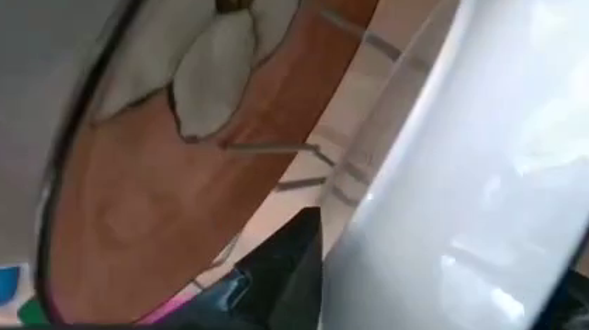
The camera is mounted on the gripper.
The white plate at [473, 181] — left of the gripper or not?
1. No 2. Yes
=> 1. No
